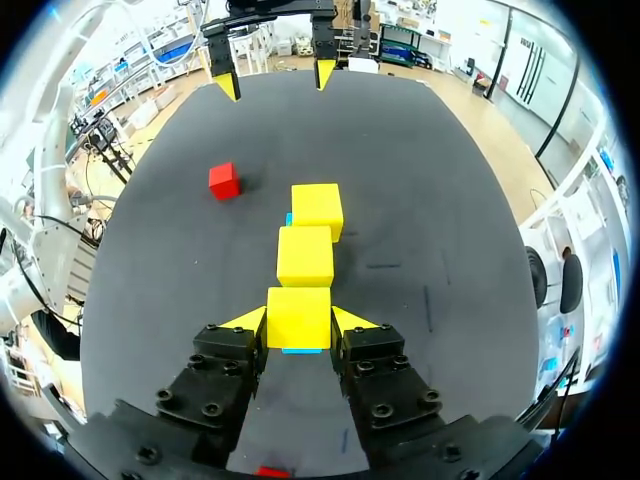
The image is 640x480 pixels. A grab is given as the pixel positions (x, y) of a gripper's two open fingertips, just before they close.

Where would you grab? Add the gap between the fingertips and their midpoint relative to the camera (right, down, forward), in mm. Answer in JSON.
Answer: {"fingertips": [[271, 250], [355, 251]], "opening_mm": 58, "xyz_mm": [4, 12, 144]}

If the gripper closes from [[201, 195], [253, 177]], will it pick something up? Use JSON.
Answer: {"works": true}

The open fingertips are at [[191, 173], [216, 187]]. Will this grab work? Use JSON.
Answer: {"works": false, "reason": "finger_hits_object"}

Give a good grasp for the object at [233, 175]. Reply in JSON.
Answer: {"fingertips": [[208, 190], [247, 179]]}

